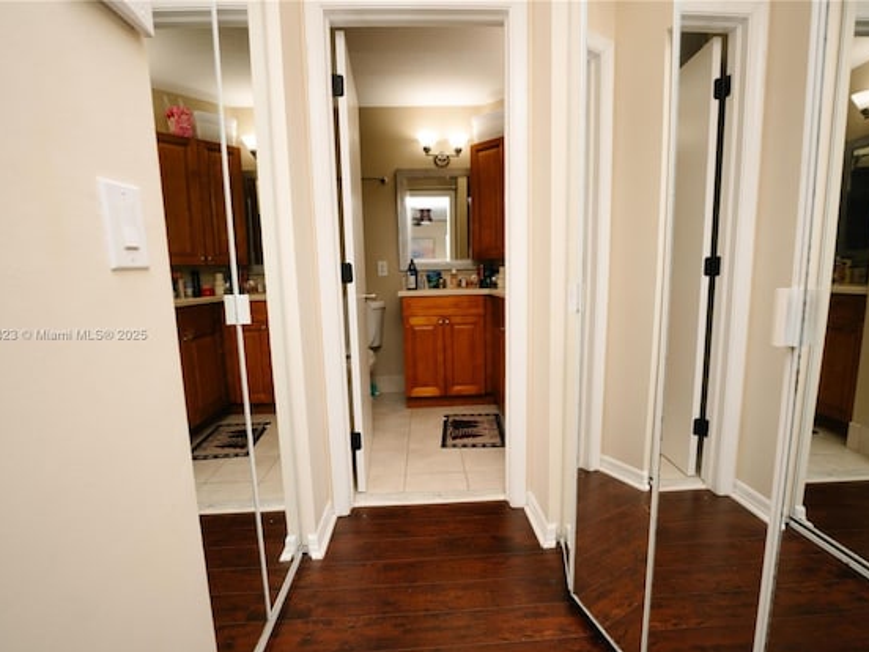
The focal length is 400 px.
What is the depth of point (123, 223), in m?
0.60
